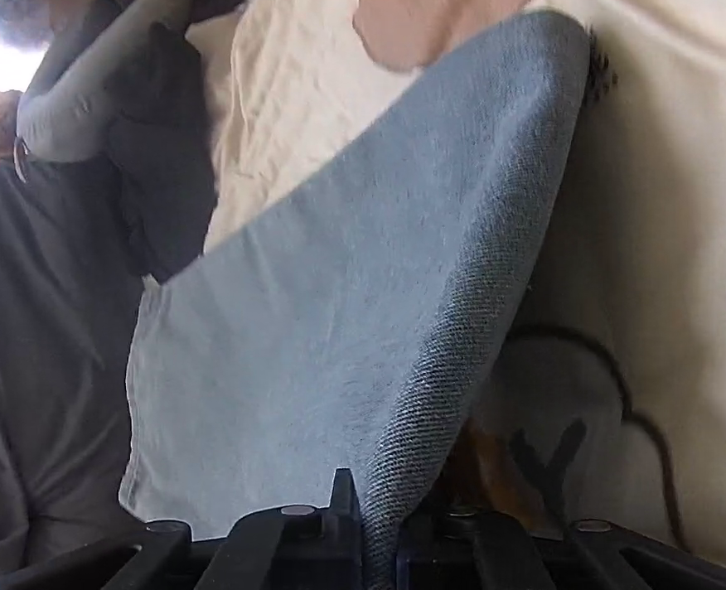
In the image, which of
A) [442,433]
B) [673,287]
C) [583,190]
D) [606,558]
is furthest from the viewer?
[583,190]

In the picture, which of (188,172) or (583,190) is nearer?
(583,190)

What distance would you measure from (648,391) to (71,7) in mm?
882

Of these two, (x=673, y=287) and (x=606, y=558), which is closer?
(x=606, y=558)

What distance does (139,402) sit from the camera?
1.666ft

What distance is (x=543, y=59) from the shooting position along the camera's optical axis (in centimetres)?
13.9

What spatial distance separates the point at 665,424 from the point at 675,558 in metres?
0.07

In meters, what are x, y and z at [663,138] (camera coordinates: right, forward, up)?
(0.078, 0.143, 0.042)

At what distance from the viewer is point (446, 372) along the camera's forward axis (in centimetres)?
11.7

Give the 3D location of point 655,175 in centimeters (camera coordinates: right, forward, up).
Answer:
(7.6, 14.5, 3.2)

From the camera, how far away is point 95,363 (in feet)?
2.27

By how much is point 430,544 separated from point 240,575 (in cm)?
3.4

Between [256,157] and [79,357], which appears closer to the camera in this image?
[256,157]

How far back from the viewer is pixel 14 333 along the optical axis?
0.67 metres

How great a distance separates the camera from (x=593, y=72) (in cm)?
16.8

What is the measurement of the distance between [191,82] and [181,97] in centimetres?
1.7

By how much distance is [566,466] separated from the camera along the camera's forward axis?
0.512 ft

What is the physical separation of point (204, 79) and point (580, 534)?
543mm

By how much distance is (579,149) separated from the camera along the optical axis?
0.17 meters

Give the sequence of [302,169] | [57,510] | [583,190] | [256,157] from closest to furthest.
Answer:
[583,190] < [302,169] < [256,157] < [57,510]

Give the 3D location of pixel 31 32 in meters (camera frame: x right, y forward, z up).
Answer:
(-0.472, 0.720, 0.378)

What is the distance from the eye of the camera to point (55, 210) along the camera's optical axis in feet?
2.21

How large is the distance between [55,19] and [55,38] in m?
0.03
